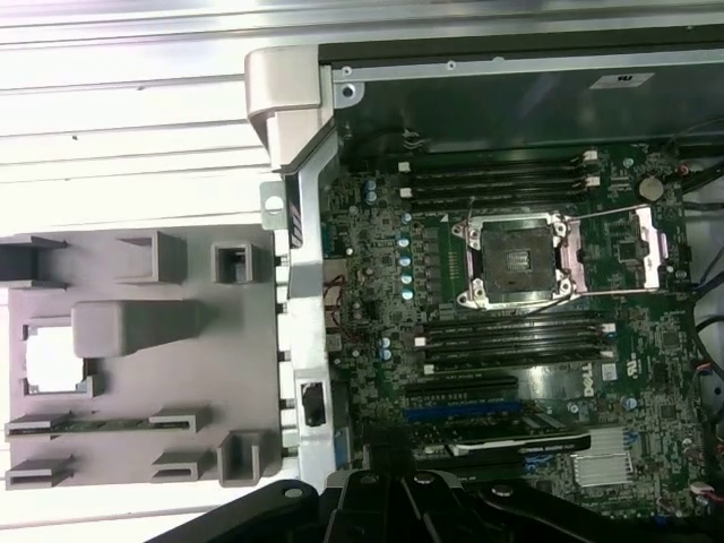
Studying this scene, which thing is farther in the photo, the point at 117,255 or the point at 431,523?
the point at 117,255

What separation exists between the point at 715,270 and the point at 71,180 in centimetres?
55.1

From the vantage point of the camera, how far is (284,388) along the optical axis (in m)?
0.372

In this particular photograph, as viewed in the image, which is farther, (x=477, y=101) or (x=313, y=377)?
(x=477, y=101)

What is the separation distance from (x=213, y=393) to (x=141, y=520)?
0.395ft

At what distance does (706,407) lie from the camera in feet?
1.188

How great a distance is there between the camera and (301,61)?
8.29 inches

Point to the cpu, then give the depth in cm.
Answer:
(50, 359), 34.9 cm

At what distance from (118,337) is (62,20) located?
0.324 meters

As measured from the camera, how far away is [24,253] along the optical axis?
13.91 inches

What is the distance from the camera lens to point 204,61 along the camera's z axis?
0.382 metres

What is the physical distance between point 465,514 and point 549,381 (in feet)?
0.958

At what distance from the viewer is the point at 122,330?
22.9 centimetres

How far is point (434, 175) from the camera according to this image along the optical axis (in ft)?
1.185

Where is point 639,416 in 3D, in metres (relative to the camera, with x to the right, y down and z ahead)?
(0.226, 0.112, 0.359)

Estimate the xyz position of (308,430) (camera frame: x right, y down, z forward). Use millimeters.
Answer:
(-24, 70, 205)

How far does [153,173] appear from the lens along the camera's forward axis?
378 mm
